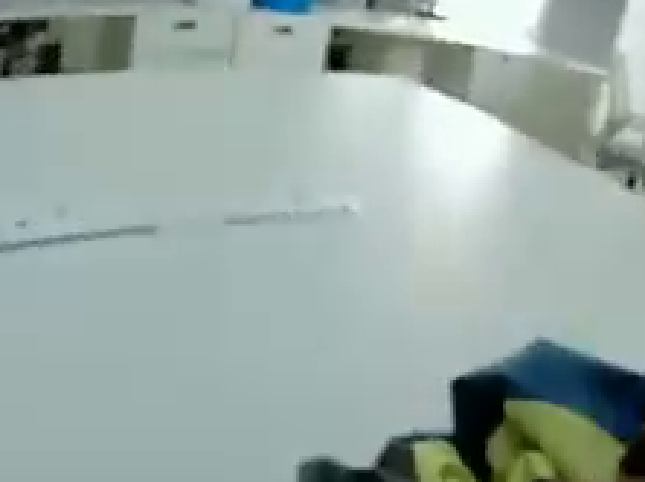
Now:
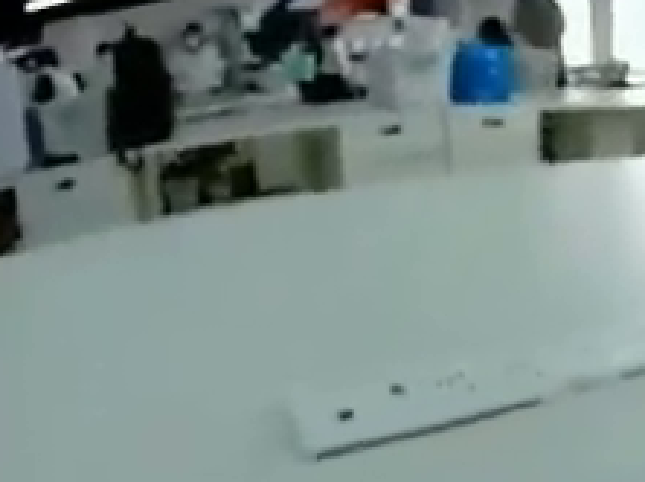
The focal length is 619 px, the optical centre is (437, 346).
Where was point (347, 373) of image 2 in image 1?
[39, 202]
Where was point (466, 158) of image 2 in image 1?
[249, 60]
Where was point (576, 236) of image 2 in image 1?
[269, 126]
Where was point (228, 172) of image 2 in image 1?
[35, 49]
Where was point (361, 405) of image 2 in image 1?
[41, 219]
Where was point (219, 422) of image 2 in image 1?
out of view
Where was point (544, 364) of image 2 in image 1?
[179, 207]
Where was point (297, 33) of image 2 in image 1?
out of view
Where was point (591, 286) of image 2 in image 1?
[253, 161]
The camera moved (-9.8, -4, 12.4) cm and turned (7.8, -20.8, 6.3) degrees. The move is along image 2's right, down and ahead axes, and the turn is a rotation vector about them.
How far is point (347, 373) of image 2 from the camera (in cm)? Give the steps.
Same point in image 1: (39, 202)
Lens distortion: too large to triangulate
Estimated depth ≈ 36.8 cm
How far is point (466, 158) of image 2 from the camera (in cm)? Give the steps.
Same point in image 1: (249, 60)
Lens distortion: too large to triangulate
Estimated depth ≈ 221.8 cm
